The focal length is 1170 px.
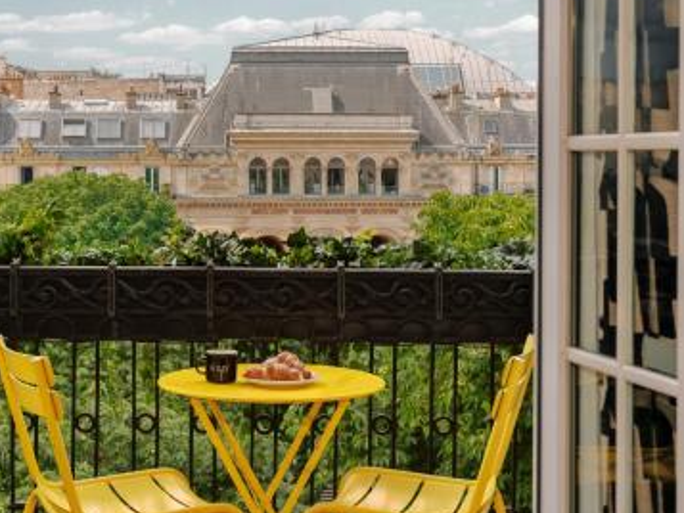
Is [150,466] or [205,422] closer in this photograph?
[205,422]

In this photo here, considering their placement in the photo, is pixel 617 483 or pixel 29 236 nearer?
pixel 617 483

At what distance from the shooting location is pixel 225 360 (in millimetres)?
3666

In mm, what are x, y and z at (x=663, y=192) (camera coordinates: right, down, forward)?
(627, -125, 2312)

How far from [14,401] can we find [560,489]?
170 cm

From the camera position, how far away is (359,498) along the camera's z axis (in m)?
3.56

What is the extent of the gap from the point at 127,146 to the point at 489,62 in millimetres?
2535

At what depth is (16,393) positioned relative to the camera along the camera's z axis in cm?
347

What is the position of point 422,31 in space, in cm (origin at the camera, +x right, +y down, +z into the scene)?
(56, -158, 824)

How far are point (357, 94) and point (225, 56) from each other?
3.30ft

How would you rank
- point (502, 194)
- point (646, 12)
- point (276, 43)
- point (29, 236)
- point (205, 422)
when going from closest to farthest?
point (646, 12)
point (205, 422)
point (29, 236)
point (502, 194)
point (276, 43)

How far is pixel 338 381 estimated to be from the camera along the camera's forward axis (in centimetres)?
380

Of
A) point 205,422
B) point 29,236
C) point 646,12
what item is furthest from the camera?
point 29,236

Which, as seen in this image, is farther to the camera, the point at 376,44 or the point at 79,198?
the point at 376,44

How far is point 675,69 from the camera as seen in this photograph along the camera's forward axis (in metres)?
2.26

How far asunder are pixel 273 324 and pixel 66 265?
0.81 meters

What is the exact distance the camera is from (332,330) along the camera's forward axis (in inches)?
164

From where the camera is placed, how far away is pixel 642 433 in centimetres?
239

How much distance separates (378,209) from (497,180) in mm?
1102

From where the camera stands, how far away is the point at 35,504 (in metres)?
3.70

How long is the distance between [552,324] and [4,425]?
3926 mm

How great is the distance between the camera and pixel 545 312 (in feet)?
8.99

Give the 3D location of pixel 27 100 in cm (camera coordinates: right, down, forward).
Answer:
(-215, -107, 791)
